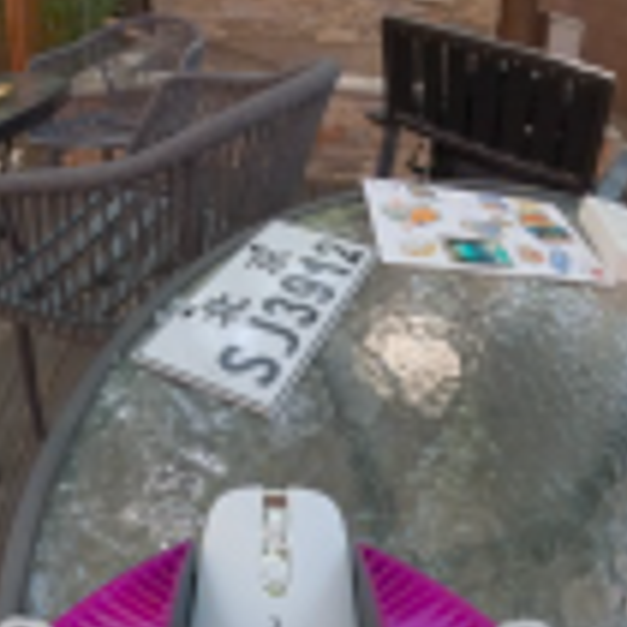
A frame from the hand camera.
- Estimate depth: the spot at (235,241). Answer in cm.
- 38.0 cm
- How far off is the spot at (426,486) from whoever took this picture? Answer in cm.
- 22.8 cm
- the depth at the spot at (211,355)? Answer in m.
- 0.283 m
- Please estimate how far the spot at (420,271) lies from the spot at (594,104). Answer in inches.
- 26.0 in
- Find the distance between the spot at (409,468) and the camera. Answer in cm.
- 23.6 cm
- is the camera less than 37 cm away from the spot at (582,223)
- No
